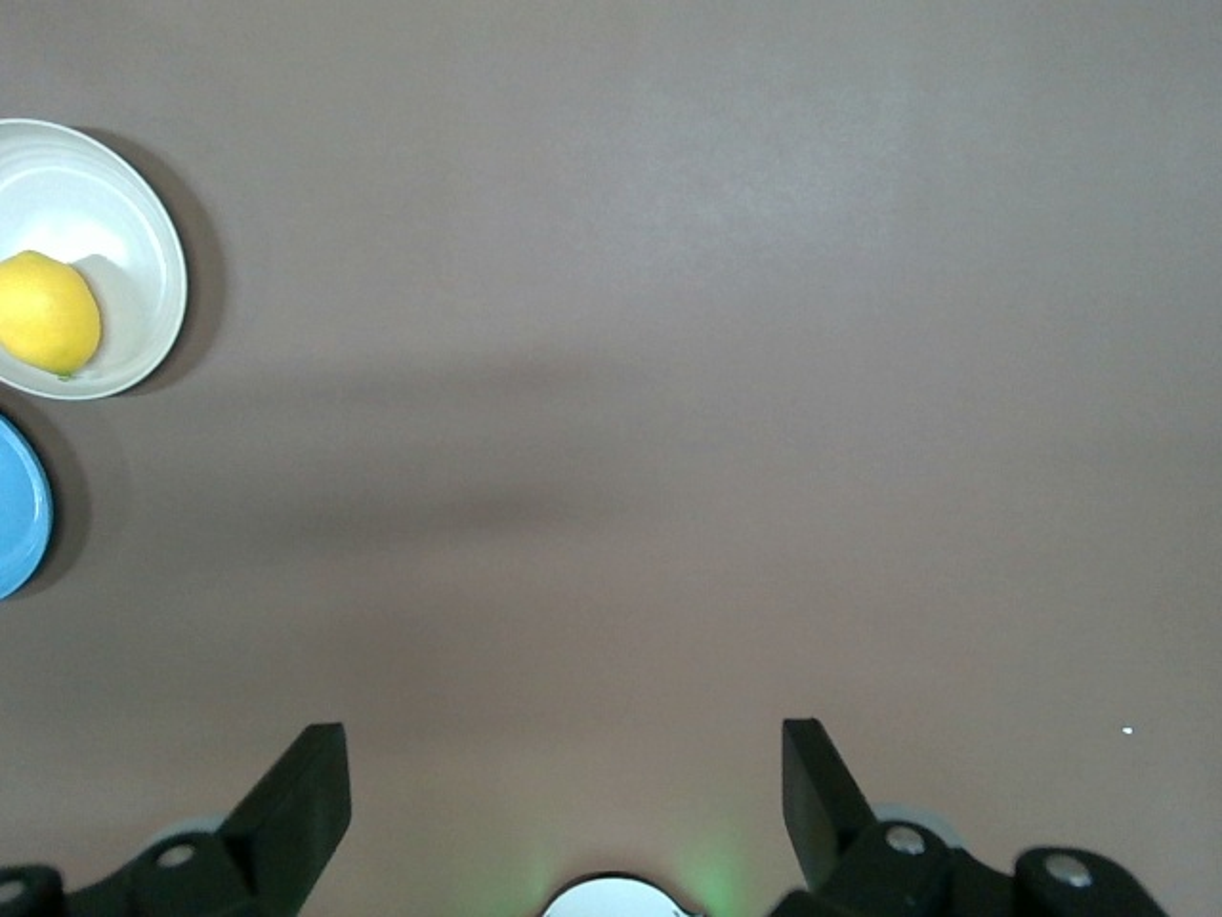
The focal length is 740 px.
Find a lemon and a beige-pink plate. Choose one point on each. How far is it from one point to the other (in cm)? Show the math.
Lemon: at (44, 310), depth ≈ 50.2 cm
Beige-pink plate: at (117, 209), depth ≈ 53.7 cm
Difference across the image ≈ 8.6 cm
Depth difference = 53.7 − 50.2 = 3.5 cm
Straight-line distance = √(difference across the image² + depth difference²) = √(8.6² + 3.5²) = 9.3 cm
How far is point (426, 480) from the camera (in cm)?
58.1
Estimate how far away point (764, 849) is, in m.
0.650
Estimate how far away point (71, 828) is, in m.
0.659
